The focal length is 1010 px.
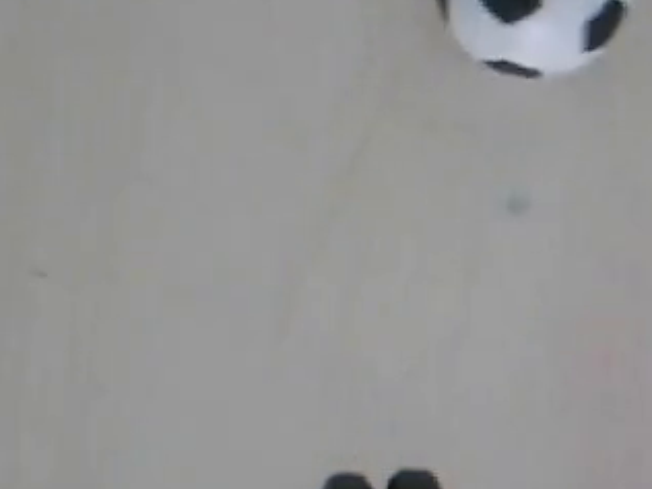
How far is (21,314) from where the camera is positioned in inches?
7.91

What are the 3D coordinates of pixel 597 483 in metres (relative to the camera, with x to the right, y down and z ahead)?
(0.057, 0.050, 0.209)

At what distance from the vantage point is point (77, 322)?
0.661 ft

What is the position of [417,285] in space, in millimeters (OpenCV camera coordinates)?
(19, 8, 204)

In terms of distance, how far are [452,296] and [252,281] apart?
1.59 inches

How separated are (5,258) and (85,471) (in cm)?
4.5

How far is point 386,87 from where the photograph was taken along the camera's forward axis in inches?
7.89

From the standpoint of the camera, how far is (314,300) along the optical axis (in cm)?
20.3

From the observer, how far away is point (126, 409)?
20.4 cm

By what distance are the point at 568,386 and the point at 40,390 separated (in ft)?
0.347

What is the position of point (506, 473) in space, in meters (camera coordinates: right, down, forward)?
(0.037, 0.048, 0.208)

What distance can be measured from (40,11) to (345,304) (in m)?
0.080

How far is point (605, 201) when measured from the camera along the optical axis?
0.670ft

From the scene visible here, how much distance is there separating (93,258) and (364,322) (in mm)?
54

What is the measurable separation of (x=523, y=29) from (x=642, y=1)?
0.045 m

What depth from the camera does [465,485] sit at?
0.208 m

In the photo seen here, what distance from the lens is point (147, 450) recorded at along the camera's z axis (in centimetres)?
20.4

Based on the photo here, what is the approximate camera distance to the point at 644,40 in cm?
20.2
